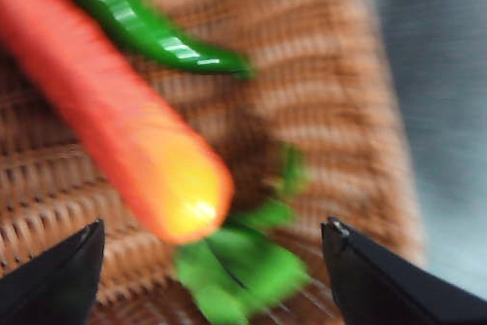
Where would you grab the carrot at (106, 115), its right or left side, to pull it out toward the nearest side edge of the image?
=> Left.
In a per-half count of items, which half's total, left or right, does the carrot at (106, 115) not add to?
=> Right.
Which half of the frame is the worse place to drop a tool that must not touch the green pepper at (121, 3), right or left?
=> Left.
